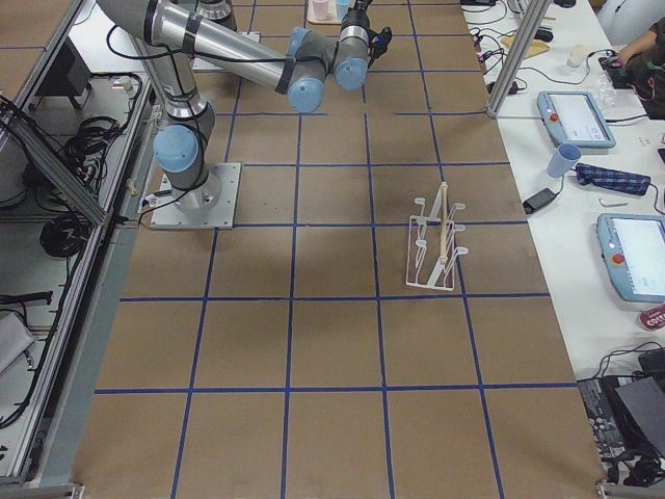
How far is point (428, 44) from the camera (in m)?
1.63
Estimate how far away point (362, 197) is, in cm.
122.9
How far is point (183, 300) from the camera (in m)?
1.06
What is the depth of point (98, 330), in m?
1.83
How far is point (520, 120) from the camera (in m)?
1.50
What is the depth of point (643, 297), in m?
1.11
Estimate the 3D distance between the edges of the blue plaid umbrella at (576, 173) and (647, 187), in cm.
23.2
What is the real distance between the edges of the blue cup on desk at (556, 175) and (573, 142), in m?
0.12
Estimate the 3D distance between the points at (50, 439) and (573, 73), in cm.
271.2
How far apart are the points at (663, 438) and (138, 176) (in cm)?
252.3
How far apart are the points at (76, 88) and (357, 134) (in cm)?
192.2
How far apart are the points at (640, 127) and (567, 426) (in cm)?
123.2
